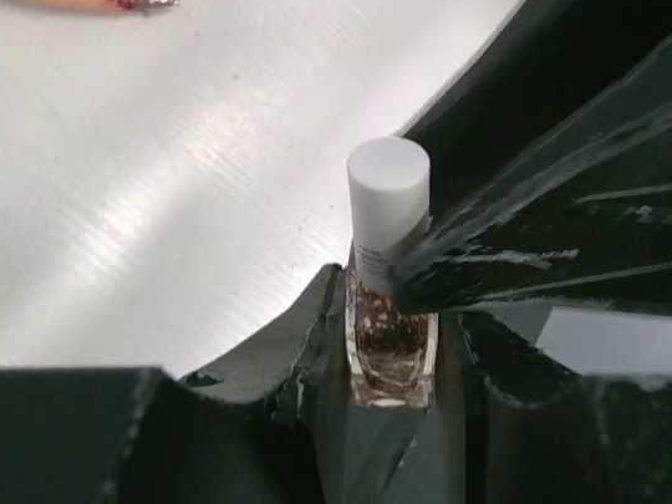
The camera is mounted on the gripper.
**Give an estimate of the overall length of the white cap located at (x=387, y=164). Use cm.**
2.2 cm.

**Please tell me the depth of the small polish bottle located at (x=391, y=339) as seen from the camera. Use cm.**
12.1 cm.

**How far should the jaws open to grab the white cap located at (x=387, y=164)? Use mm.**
15 mm.

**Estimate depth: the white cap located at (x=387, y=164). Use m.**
0.101 m.

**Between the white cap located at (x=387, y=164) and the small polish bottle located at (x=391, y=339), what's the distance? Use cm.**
4.2 cm.

